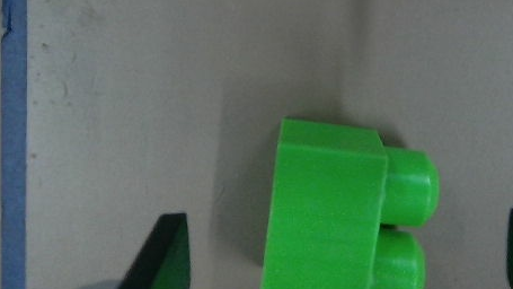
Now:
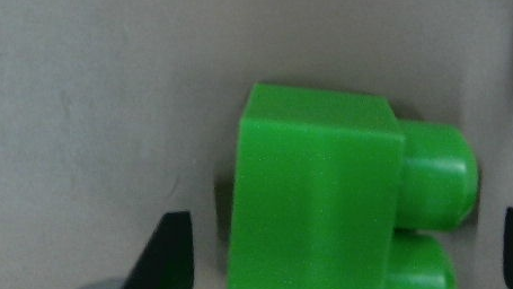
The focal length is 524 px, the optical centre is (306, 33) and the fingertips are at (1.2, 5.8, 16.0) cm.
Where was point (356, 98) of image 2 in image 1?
[355, 130]
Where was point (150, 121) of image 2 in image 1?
[205, 145]
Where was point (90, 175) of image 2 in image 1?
[159, 185]
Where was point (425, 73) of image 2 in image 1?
[405, 113]
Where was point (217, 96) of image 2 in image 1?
[254, 127]
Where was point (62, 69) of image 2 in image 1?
[143, 106]
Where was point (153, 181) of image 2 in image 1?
[206, 190]
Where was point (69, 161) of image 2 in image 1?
[144, 174]
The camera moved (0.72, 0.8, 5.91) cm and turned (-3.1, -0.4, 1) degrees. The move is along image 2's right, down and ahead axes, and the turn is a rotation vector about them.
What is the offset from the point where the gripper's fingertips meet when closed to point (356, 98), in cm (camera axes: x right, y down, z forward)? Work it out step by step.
In image 1: (355, 130)
Lens distortion: small
Without the rotation = (355, 130) rotated by (3.1, 0.4, -1) degrees = (360, 100)
Parallax in x = 360 - 356 = 4 px, too small to triangulate
Depth by eye ≈ 14.1 cm
Right of the camera = (x - centre x) * depth / focal length = (356 - 306) * 14.1 / 524 = 1.3 cm
Down from the camera = (y - centre y) * depth / focal length = (98 - 33) * 14.1 / 524 = 1.7 cm
Offset = (right, down, depth) - fingertips = (1.3, 1.7, 14.1) - (1.2, 5.8, 16.0) = (0.1, -4.1, -1.9) cm
Between the fingers? no
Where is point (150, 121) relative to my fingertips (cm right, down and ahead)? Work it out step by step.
In image 1: (205, 145)
Lens distortion: small
Without the rotation = (205, 145) rotated by (3.1, 0.4, -1) degrees = (211, 117)
Parallax in x = 211 - 150 = 61 px
Pixels from centre = 211 - 306 = -95 px
Depth = (focal length * move right - pixels from centre * move ahead) / parallax = (524 * 0.72 - (-95) * 5.91) / 61 = (377.28 - (-561.45)) / 61 = 938.73 / 61 = 15.4 cm
Right of the camera = (x - centre x) * depth / focal length = (150 - 306) * 15.4 / 524 = -4.6 cm
Down from the camera = (y - centre y) * depth / focal length = (121 - 33) * 15.4 / 524 = 2.6 cm
Offset = (right, down, depth) - fingertips = (-4.6, 2.6, 15.4) - (1.2, 5.8, 16.0) = (-5.8, -3.2, -0.6) cm
Between the fingers? no
